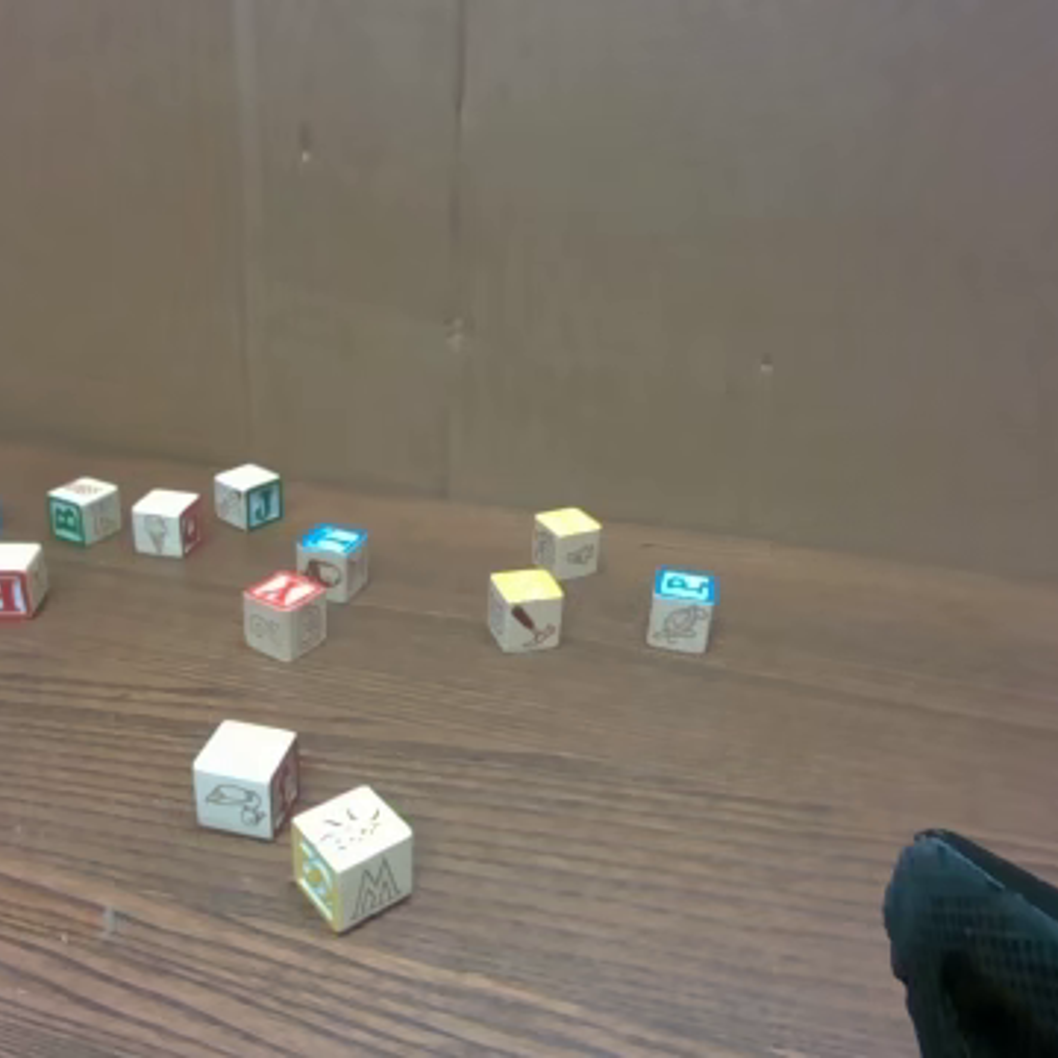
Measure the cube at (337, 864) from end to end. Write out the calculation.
Real size: about 4.1 cm
Endpoints: (298, 884), (409, 829)
Size in the image = sqrt((409 - 298)^2 + (884 - 829)^2) = 124 px
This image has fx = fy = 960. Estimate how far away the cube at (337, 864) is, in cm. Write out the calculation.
Distance = focal length * real size / size in the image = 960 * 4.1 / 124 = 31.7 cm
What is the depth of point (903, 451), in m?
0.56
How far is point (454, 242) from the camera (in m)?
0.59
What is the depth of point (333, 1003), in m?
0.29
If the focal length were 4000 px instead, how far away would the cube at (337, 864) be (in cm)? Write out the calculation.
Distance = focal length * real size / size in the image = 4000 * 4.1 / 124 = 132.3 cm
